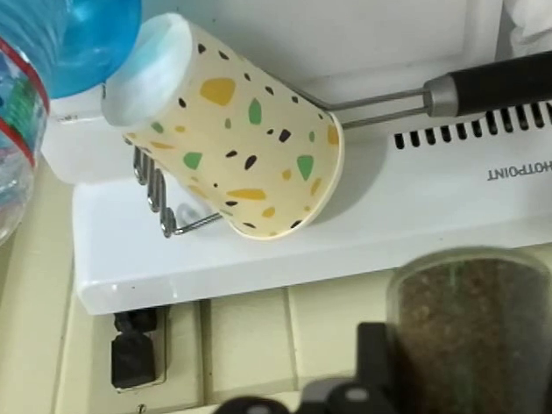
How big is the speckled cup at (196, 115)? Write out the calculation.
Physical size ≈ 12.4 cm
Edge pixels: (123, 67), (327, 200)
Apparent size = √((327 − 123)² + (200 − 67)²) = 244 px
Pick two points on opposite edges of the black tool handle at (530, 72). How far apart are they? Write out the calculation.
Physical size ≈ 2.8 cm
Edge pixels: (527, 56), (536, 102)
Apparent size = √((536 − 527)² + (102 − 56)²) = 47 px
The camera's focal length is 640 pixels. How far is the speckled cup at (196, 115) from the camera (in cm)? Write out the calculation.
Depth = focal length × physical size ÷ apparent size = 640 × 12.4 ÷ 244 = 32.5 cm
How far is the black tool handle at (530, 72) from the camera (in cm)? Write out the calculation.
Depth = focal length × physical size ÷ apparent size = 640 × 2.8 ÷ 47 = 38.1 cm
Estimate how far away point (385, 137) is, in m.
0.436
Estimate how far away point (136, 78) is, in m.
0.302
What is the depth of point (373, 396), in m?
0.125
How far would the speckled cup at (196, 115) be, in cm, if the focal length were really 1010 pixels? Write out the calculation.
Depth = focal length × physical size ÷ apparent size = 1010 × 12.4 ÷ 244 = 51.3 cm
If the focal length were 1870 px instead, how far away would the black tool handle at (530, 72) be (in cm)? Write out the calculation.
Depth = focal length × physical size ÷ apparent size = 1870 × 2.8 ÷ 47 = 111.4 cm
